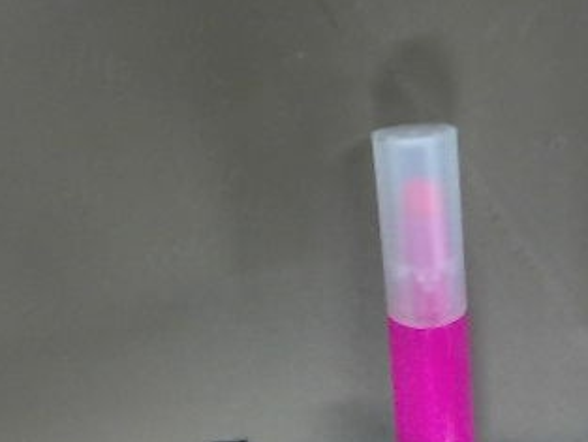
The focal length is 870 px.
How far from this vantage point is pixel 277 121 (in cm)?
17.0

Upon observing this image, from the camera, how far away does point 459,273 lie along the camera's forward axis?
164mm

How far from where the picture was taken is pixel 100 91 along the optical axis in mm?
175

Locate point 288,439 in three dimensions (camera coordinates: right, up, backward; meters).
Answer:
(-0.001, -0.046, -0.188)

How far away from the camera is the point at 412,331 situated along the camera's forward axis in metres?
0.17

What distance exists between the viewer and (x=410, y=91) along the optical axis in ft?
0.54

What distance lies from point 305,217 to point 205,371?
0.133 ft

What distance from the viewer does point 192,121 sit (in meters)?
0.17

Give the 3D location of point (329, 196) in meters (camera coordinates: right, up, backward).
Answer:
(0.007, 0.005, -0.172)

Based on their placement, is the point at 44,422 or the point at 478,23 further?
the point at 44,422

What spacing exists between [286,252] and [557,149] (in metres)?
0.06

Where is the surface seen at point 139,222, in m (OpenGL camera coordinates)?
(-0.031, 0.000, -0.181)

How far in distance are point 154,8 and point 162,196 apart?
3.7 cm

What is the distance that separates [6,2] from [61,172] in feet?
0.11

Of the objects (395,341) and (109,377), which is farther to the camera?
(109,377)

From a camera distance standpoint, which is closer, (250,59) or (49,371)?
(250,59)

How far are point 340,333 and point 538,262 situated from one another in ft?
0.14

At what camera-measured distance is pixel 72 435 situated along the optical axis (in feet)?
0.65

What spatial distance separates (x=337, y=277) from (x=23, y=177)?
0.07 metres

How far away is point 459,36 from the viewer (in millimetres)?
159

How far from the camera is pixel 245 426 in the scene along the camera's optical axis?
0.19 metres
